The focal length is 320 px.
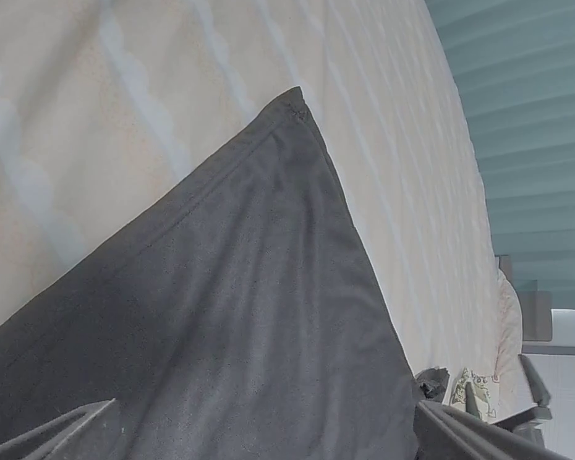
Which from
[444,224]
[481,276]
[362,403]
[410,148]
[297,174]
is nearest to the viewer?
[297,174]

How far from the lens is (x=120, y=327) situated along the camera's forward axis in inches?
5.30

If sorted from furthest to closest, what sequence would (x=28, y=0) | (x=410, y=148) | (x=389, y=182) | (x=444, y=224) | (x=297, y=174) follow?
(x=444, y=224), (x=410, y=148), (x=389, y=182), (x=297, y=174), (x=28, y=0)

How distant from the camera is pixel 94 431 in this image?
0.243 ft

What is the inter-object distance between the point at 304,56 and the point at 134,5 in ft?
0.551

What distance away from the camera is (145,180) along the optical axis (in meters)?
0.158

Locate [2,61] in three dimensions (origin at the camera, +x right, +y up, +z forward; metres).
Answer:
(-0.124, 0.078, 0.102)

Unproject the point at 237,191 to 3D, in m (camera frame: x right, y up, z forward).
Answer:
(-0.031, 0.024, 0.201)

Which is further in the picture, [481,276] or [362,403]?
[481,276]

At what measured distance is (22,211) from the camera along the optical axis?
110mm

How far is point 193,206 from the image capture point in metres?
0.176

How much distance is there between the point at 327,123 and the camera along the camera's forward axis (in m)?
0.298

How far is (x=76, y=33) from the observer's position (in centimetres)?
12.9

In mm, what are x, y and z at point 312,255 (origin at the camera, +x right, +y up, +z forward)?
(19, -19, 247)

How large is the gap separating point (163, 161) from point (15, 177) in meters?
0.076

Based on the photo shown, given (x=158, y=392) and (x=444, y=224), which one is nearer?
(x=158, y=392)

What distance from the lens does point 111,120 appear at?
0.145m

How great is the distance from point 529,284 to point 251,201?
1971mm

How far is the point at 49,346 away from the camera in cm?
10.8

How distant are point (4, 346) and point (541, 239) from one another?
6.300 feet

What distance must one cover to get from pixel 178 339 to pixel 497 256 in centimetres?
188.4

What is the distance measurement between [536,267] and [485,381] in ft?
4.301

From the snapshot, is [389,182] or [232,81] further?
[389,182]
